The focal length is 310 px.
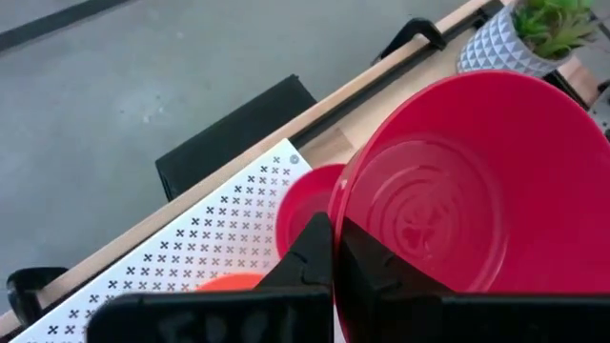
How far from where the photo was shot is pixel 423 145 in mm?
142

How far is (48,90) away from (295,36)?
3.509 ft

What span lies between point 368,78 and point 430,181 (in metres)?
0.410

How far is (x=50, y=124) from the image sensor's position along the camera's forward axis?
1159mm

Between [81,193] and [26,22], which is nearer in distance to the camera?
[81,193]

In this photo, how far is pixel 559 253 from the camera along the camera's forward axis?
136mm

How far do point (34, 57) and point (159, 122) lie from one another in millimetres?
541

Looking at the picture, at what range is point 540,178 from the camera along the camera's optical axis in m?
0.139

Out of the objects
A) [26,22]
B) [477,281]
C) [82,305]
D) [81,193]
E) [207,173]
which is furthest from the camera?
[26,22]

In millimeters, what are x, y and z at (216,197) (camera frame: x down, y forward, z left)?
(22, 287, 84)

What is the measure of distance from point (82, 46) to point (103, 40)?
0.082 m

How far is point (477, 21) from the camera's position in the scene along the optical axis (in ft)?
2.016

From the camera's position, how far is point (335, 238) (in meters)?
0.087

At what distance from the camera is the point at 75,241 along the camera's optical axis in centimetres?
108.1

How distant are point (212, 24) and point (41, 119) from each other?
0.798 metres

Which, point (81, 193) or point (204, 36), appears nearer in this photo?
point (81, 193)

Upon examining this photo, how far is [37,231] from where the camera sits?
1061 mm

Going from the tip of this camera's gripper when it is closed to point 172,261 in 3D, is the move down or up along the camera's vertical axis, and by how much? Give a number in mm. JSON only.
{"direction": "down", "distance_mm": 56}

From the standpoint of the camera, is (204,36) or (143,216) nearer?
(143,216)

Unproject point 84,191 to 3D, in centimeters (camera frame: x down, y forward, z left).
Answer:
(6.5, 112.6, 82.3)

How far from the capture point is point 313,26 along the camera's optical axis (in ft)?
5.116

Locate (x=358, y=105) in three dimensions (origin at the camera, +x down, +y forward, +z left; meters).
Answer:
(-0.113, 0.508, -0.084)

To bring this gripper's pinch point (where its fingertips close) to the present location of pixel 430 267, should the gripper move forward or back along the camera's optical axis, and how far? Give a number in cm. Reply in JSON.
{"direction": "forward", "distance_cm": 3.6}

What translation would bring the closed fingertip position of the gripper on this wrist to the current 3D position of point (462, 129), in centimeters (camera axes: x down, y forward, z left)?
(-3.9, 2.9, -6.0)

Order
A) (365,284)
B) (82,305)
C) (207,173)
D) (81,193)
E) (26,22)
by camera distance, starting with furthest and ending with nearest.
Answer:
(26,22) → (81,193) → (207,173) → (82,305) → (365,284)

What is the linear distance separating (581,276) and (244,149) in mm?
717

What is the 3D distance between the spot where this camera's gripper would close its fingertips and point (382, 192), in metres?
0.039
